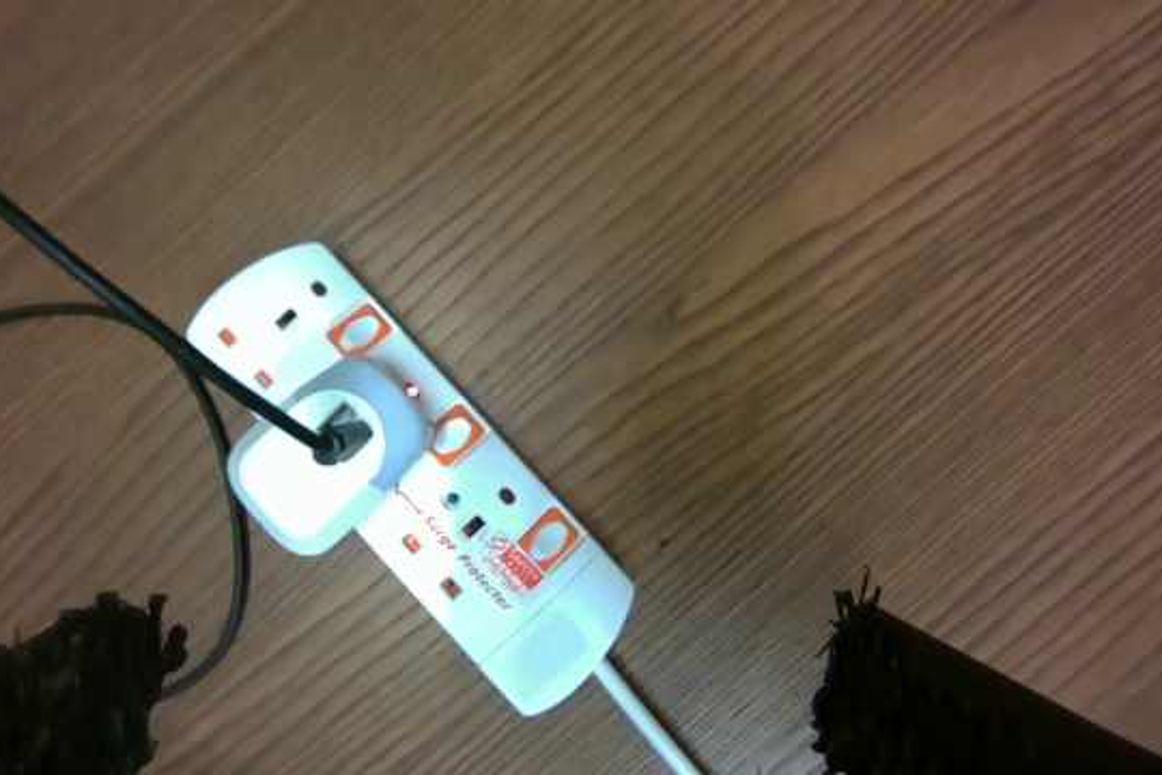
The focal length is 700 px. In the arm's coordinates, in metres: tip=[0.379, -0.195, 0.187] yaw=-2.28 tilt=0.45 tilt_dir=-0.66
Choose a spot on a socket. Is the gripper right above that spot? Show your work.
Socket: at (461, 537)
Spot straight below the gripper: (512, 483)
Offset right in the picture ≈ -0.019 m
Offset up in the picture ≈ -0.021 m
Picture right, in the arm's axes = (cos(yaw), sin(yaw)) = (cos(-2.28), sin(-2.28)) = (-0.651, -0.759)
Picture up, in the arm's axes = (-sin(yaw), cos(yaw)) = (0.759, -0.651)
Move = offset right · picture right + offset up · picture up = -0.019 · (-0.651, -0.759) + (-0.021) · (0.759, -0.651) = (-0.004, 0.028) m
Target = tip + move = (0.379, -0.195) + (-0.004, 0.028) = (0.375, -0.167) m
Distance to move = √((-0.004)² + 0.028²) = 0.028 m
Lined up (within 0.02 m)? 0.028 ≥ 0.02, so no
